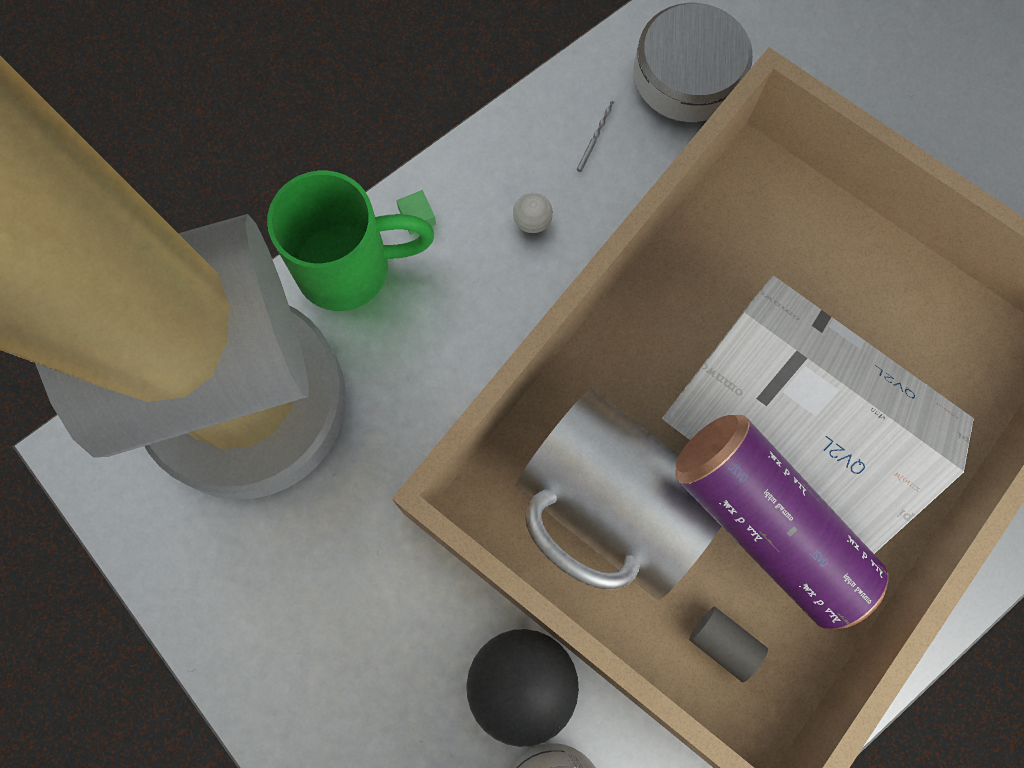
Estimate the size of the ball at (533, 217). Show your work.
True size ~ 2.7 cm
Edge pixels: (533, 193), (533, 232)
Apparent size = 232 - 193 = 39 px
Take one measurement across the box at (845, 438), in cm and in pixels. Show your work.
True size ~ 15.1 cm
Edge pixels: (716, 347), (931, 500)
Apparent size = sqrt((931 - 716)**2 + (500 - 347)**2) = 264 px
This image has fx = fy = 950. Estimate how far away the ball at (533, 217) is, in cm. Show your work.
Depth = focal length * true size / apparent size = 950 * 2.7 / 39 = 65.8 cm
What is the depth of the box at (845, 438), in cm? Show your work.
Depth = focal length * true size / apparent size = 950 * 15.1 / 264 = 54.3 cm
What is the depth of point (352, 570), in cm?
63.6
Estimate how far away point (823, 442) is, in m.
0.569
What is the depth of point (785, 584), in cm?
54.8
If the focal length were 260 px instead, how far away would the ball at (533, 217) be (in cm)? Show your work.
Depth = focal length * true size / apparent size = 260 * 2.7 / 39 = 18.0 cm
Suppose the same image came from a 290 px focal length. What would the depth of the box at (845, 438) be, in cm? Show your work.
Depth = focal length * true size / apparent size = 290 * 15.1 / 264 = 16.6 cm
